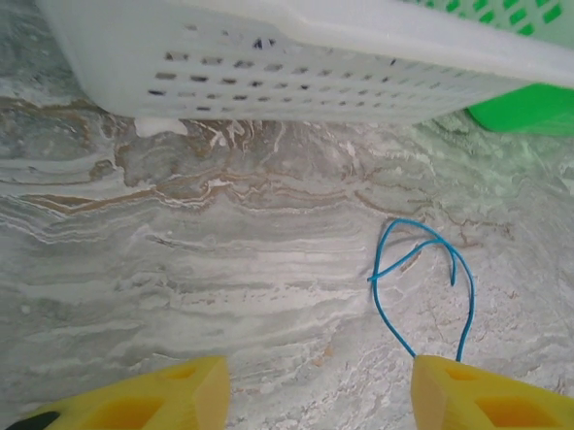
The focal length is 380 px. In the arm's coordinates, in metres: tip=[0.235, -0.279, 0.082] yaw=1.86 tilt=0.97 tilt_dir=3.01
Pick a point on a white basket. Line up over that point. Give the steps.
White basket: at (327, 60)
Going straight down, the gripper lands at: (230, 384)
Gap right in the picture ≈ -0.002 m
Gap up in the picture ≈ 0.096 m
Picture right, in the arm's axes = (cos(yaw), sin(yaw)) = (cos(1.86), sin(1.86)) = (-0.285, 0.958)
Picture up, in the arm's axes = (-sin(yaw), cos(yaw)) = (-0.958, -0.285)
Move = gap right × picture right + gap up × picture up = -0.002 × (-0.285, 0.958) + 0.096 × (-0.958, -0.285) = (-0.091, -0.029) m
New position = tip + move = (0.235, -0.279) + (-0.091, -0.029) = (0.144, -0.308) m
Length of the move = √((-0.091)² + (-0.029)²) = 0.096 m
Lined up before moving (within 0.02 m)? 0.096 ≥ 0.02, so no
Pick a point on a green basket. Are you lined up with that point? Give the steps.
Green basket: at (541, 109)
Going straight down, the gripper lands at: (230, 384)
Gap right in the picture ≈ 0.181 m
Gap up in the picture ≈ 0.175 m
Picture right, in the arm's axes = (cos(yaw), sin(yaw)) = (cos(1.86), sin(1.86)) = (-0.285, 0.958)
Picture up, in the arm's axes = (-sin(yaw), cos(yaw)) = (-0.958, -0.285)
Move = gap right × picture right + gap up × picture up = 0.181 × (-0.285, 0.958) + 0.175 × (-0.958, -0.285) = (-0.219, 0.124) m
New position = tip + move = (0.235, -0.279) + (-0.219, 0.124) = (0.016, -0.155) m
Length of the move = √((-0.219)² + 0.124²) = 0.252 m
Lined up (within 0.02 m)? 0.252 ≥ 0.02, so no
